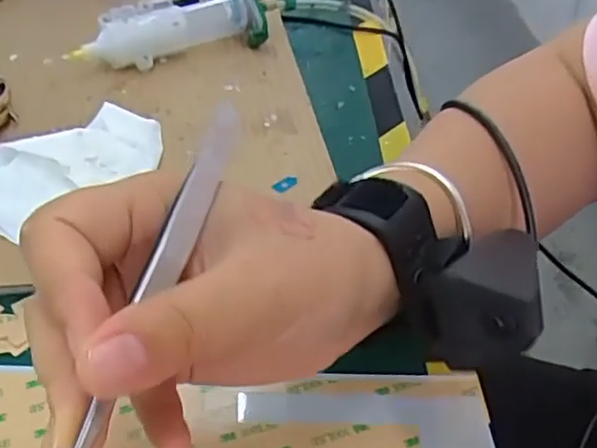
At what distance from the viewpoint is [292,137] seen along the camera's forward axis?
39.5 cm

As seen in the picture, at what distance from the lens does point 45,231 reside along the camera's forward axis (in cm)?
15.6

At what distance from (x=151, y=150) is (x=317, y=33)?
0.220 m

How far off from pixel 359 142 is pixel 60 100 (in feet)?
0.651

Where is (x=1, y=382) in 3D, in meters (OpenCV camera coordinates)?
(-0.131, 0.069, 0.250)

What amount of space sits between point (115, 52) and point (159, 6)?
1.81 inches

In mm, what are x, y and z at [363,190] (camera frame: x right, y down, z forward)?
(23, -11, 237)

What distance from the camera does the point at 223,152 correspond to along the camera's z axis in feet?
1.231

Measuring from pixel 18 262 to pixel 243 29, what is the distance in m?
0.262

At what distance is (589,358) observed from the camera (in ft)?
4.220

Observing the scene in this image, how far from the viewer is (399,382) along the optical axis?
27.3 centimetres

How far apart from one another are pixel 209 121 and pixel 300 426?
21.7cm

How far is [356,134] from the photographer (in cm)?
42.1

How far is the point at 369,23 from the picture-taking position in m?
0.532

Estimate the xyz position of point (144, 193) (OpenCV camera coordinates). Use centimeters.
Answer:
(-4.5, -0.8, 17.5)

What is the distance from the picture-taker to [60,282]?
150 mm

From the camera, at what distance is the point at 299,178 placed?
363mm
